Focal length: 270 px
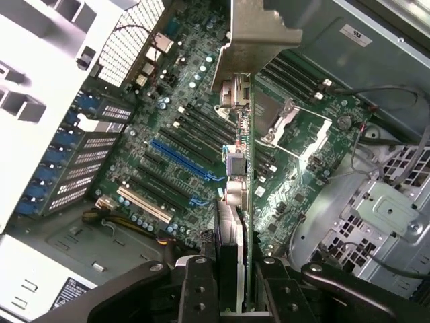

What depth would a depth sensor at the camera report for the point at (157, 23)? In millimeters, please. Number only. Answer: 324
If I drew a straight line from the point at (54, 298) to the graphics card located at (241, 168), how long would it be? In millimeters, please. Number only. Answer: 231
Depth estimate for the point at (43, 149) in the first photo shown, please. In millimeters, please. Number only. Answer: 226
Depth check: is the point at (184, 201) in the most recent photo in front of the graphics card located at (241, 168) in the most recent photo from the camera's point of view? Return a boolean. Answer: false
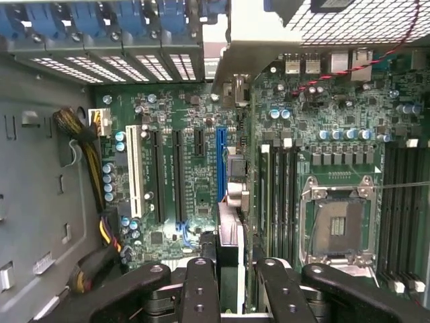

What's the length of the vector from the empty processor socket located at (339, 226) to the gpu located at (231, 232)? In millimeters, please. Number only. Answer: 184
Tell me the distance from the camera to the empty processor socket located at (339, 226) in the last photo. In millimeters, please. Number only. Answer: 265
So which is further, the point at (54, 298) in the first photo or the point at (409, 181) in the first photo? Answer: point at (409, 181) in the first photo
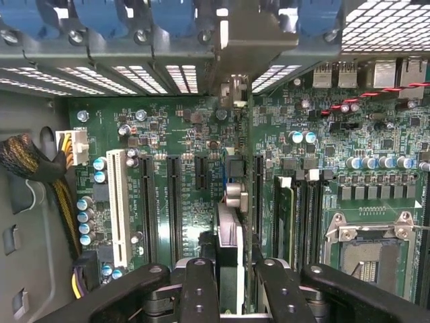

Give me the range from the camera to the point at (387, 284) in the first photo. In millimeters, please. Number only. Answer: 315
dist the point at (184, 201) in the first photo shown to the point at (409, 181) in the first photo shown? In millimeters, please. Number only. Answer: 297
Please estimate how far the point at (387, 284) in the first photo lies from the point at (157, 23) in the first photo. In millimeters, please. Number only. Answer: 423
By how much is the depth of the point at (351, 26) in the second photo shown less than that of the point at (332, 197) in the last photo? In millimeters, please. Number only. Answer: 36
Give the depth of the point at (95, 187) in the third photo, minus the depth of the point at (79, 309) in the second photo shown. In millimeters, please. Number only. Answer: 116
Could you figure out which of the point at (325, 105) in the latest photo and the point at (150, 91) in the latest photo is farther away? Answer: point at (325, 105) in the latest photo
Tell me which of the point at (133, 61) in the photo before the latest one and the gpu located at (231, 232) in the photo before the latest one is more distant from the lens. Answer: point at (133, 61) in the photo before the latest one
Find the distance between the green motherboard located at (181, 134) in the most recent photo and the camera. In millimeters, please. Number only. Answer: 196
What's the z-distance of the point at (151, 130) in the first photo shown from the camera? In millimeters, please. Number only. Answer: 373
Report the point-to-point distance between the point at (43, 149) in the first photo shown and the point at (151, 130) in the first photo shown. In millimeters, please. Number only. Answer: 161
